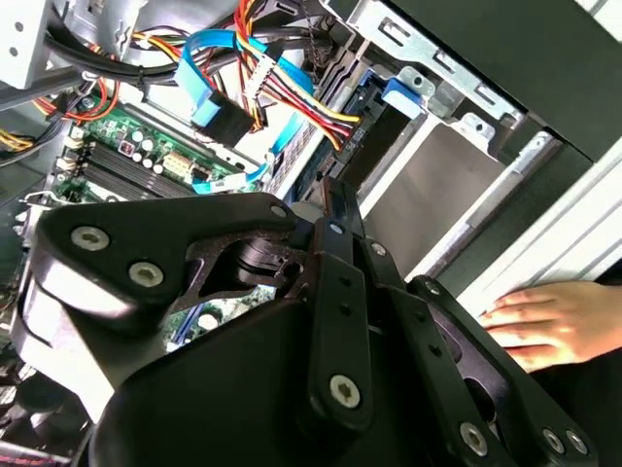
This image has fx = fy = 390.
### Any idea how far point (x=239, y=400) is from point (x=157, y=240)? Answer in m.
0.04 m.

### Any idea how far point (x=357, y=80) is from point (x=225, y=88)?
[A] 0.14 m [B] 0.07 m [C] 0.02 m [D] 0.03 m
[A] 0.14 m

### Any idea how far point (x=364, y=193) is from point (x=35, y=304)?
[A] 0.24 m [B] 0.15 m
[B] 0.15 m

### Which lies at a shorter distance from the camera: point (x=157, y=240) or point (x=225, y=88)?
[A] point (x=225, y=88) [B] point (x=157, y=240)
[B] point (x=157, y=240)

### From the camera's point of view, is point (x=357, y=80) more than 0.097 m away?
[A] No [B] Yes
[B] Yes

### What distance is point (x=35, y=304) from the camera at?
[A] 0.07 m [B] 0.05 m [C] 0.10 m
[A] 0.07 m

